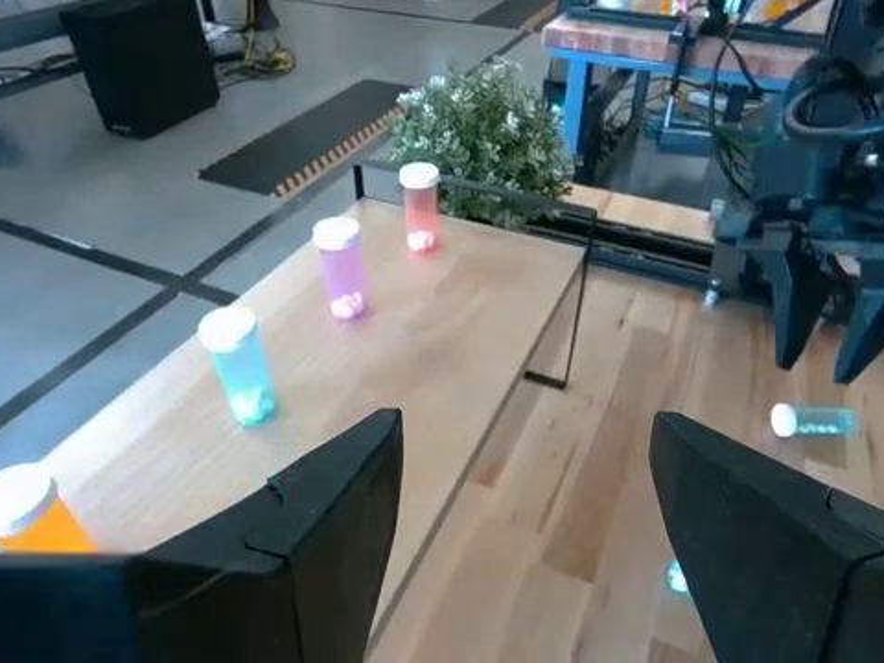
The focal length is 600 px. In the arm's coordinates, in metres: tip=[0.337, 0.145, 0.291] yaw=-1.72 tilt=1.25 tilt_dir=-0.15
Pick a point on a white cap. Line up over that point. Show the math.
White cap: at (11, 498)
Going straight down, the gripper lands: below the picture
Gap right in the picture ≈ -0.180 m
Gap up in the picture ≈ 0.056 m
Picture right, in the arm's axes = (cos(yaw), sin(yaw)) = (cos(-1.72), sin(-1.72)) = (-0.149, -0.989)
Picture up, in the arm's axes = (-sin(yaw), cos(yaw)) = (0.989, -0.149)
Move = gap right × picture right + gap up × picture up = -0.180 × (-0.149, -0.989) + 0.056 × (0.989, -0.149) = (0.082, 0.170) m
New position = tip + move = (0.337, 0.145) + (0.082, 0.170) = (0.419, 0.315) m
Distance to move = √(0.082² + 0.170²) = 0.189 m
Lined up before moving (within 0.02 m)? 0.189 ≥ 0.02, so no
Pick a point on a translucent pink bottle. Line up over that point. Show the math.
Translucent pink bottle: at (417, 174)
Going straight down, the gripper lands: below the picture
Gap right in the picture ≈ -0.060 m
Gap up in the picture ≈ 0.323 m
Picture right, in the arm's axes = (cos(yaw), sin(yaw)) = (cos(-1.72), sin(-1.72)) = (-0.149, -0.989)
Picture up, in the arm's axes = (-sin(yaw), cos(yaw)) = (0.989, -0.149)
Move = gap right × picture right + gap up × picture up = -0.060 × (-0.149, -0.989) + 0.323 × (0.989, -0.149) = (0.328, 0.011) m
New position = tip + move = (0.337, 0.145) + (0.328, 0.011) = (0.665, 0.156) m
Distance to move = √(0.328² + 0.011²) = 0.328 m
Lined up before moving (within 0.02 m)? 0.328 ≥ 0.02, so no
